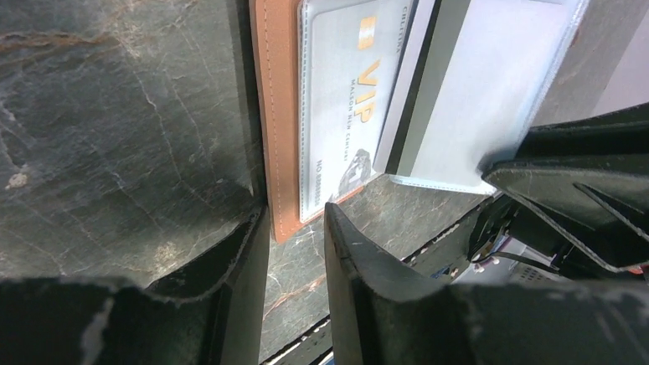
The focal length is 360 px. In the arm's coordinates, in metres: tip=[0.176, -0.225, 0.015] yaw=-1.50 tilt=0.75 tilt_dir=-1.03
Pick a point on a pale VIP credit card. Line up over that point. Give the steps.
Pale VIP credit card: at (357, 36)
Where the gripper would land: (289, 206)
Offset right in the image ≈ 0.030 m
Offset up in the image ≈ 0.065 m
Image right, in the arm's axes = (cos(yaw), sin(yaw)) = (cos(-1.50), sin(-1.50)) = (0.071, -0.997)
Image up, in the arm's axes = (-sin(yaw), cos(yaw)) = (0.997, 0.071)
Move = offset right × image right + offset up × image up = 0.030 × (0.071, -0.997) + 0.065 × (0.997, 0.071) = (0.067, -0.025) m
New position = tip + move = (0.176, -0.225) + (0.067, -0.025) = (0.243, -0.250) m
Length of the move = √(0.067² + (-0.025)²) = 0.072 m
Lined up before the move (within 0.02 m)? 0.072 ≥ 0.02, so no
